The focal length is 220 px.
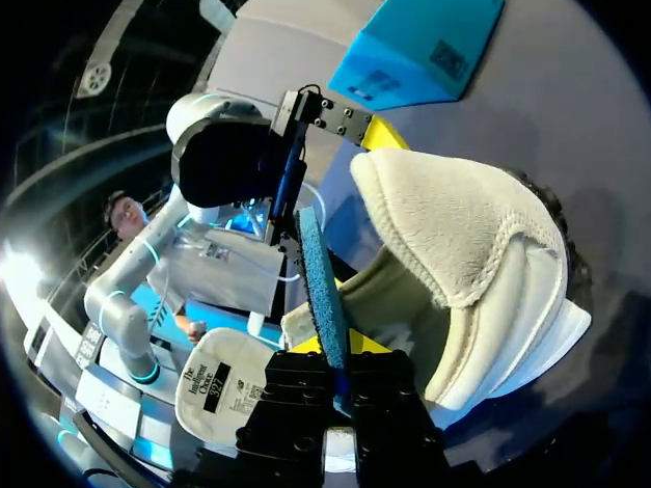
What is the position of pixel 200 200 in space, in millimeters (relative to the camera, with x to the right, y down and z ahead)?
(-94, -33, 144)

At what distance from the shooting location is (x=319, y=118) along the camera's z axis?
5.20 inches

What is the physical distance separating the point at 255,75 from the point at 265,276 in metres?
1.522

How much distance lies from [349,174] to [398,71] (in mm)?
306

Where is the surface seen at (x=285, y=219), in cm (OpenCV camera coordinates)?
(-3.7, -2.2, 19.7)

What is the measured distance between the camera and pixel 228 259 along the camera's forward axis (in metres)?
0.917

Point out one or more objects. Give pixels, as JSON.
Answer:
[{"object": "insole", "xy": [318, 291]}]

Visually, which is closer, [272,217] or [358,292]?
[358,292]

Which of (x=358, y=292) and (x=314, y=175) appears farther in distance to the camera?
(x=314, y=175)

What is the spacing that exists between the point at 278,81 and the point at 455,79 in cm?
165.2

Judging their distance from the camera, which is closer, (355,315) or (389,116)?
(355,315)

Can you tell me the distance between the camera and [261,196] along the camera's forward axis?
0.182m

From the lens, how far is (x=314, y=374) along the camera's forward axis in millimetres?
65

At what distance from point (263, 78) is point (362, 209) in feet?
5.395

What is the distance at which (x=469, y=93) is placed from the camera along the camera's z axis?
0.169 meters

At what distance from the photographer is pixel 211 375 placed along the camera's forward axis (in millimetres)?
102

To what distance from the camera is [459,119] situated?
0.183 meters

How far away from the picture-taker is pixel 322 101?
0.420 ft
